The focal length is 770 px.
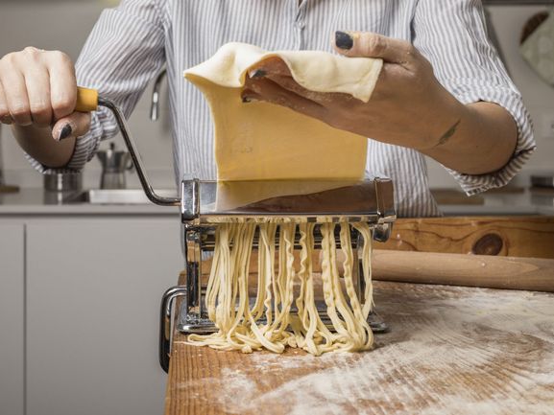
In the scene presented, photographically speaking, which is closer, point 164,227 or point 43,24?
point 164,227

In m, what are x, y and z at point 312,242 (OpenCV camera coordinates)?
(0.04, 0.04, 0.88)

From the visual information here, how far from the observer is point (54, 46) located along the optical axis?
2.66m

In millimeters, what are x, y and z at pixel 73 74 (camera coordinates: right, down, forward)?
(-210, -138, 790)

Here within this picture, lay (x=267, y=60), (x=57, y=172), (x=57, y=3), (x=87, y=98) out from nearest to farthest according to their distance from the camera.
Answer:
1. (x=267, y=60)
2. (x=87, y=98)
3. (x=57, y=172)
4. (x=57, y=3)

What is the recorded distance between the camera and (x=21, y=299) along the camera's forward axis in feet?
6.74

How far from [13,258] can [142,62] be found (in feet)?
3.04

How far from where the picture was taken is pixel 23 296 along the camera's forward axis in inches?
80.9

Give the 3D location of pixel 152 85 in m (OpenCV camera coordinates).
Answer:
(-0.43, -0.42, 2.62)

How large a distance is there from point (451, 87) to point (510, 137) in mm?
153

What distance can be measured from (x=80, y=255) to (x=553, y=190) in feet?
5.15

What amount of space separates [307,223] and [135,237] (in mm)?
1284

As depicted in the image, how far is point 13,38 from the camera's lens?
2.64 metres

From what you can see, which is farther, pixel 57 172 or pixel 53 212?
pixel 53 212

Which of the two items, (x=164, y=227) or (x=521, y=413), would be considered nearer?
(x=521, y=413)

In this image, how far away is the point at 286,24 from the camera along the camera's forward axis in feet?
4.22

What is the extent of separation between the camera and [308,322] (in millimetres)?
877

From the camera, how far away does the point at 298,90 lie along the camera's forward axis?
2.19ft

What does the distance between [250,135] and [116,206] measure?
4.58 ft

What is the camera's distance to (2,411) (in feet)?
6.74

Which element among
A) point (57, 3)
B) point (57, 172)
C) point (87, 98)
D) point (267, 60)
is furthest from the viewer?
point (57, 3)

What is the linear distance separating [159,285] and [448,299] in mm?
1193

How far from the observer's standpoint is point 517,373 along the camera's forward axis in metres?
0.74
